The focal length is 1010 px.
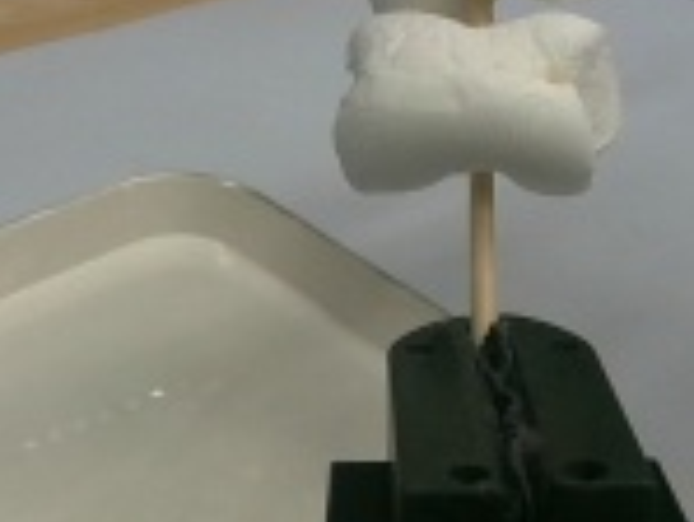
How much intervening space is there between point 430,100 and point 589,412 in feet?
0.106

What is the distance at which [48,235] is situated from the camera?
28.9 cm

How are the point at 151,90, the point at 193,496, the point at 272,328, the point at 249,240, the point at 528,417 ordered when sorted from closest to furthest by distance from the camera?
the point at 528,417 → the point at 193,496 → the point at 272,328 → the point at 249,240 → the point at 151,90

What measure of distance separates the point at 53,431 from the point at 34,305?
0.050 m

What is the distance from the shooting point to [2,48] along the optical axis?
0.455 m

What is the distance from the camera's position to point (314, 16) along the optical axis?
46.6 centimetres

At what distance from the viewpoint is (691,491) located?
0.810 feet

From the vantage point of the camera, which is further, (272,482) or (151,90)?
(151,90)

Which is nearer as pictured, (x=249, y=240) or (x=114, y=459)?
(x=114, y=459)

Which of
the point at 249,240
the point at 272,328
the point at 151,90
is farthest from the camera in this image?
the point at 151,90

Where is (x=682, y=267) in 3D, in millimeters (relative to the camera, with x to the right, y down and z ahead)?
(110, 3, 328)

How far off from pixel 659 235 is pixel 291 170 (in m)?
0.128

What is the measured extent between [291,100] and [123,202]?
4.44 inches

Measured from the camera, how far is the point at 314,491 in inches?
9.23

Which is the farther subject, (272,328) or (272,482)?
(272,328)

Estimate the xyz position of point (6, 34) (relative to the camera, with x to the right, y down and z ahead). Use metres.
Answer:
(-0.150, -0.099, 0.467)

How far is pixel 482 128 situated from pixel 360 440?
0.165m

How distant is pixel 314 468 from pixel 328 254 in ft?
0.228

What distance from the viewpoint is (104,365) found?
0.869ft

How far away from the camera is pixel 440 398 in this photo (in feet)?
0.297

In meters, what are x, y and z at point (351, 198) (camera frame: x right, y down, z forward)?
(0.002, -0.020, 0.345)

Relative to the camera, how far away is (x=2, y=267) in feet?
0.922

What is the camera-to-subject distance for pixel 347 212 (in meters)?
0.337
